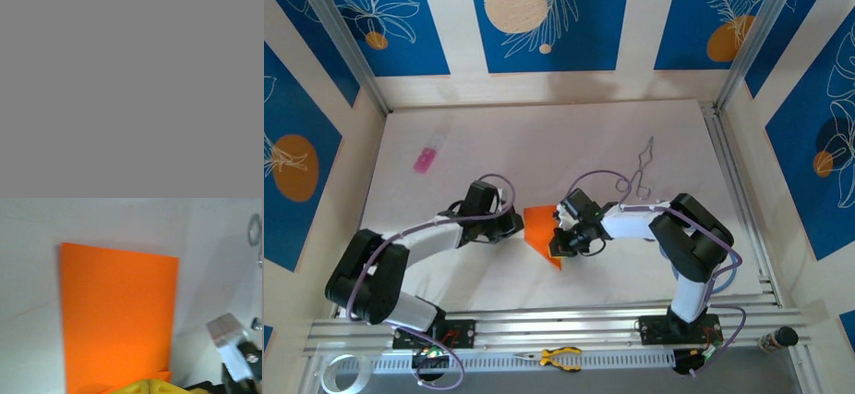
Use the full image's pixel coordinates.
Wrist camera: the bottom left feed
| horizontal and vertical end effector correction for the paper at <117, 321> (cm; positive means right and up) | [-2.4, 0.4] |
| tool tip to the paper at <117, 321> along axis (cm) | 6.3 |
